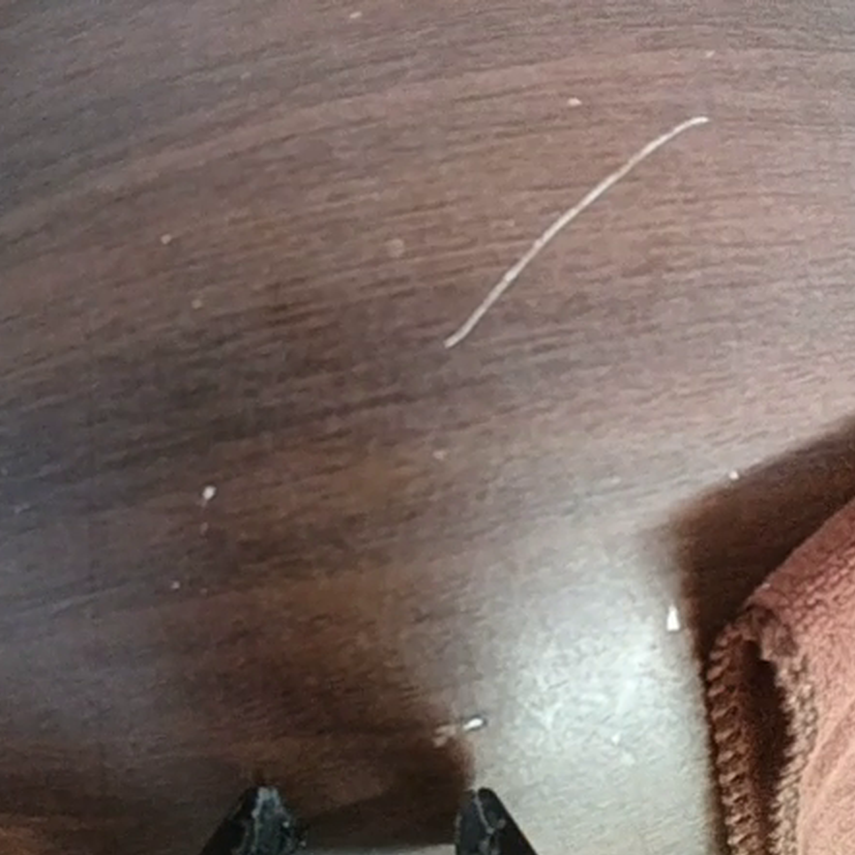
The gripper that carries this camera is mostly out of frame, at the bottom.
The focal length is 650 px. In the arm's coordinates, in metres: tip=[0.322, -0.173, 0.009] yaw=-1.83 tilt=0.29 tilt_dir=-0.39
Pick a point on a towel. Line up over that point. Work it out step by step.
Towel: at (836, 668)
Going straight down, the gripper lands at: (366, 812)
Gap right in the image ≈ 0.066 m
Gap up in the image ≈ 0.030 m
Image right, in the arm's axes = (cos(yaw), sin(yaw)) = (cos(-1.83), sin(-1.83)) = (-0.256, -0.967)
Image up, in the arm's axes = (-sin(yaw), cos(yaw)) = (0.967, -0.256)
Move = gap right * image right + gap up * image up = 0.066 * (-0.256, -0.967) + 0.030 * (0.967, -0.256) = (0.012, -0.072) m
Target = tip + move = (0.322, -0.173) + (0.012, -0.072) = (0.334, -0.245) m
Length of the move = sqrt(0.012^2 + (-0.072)^2) = 0.073 m
Lined up to begin with (within 0.02 m)? 0.073 >= 0.02, so no
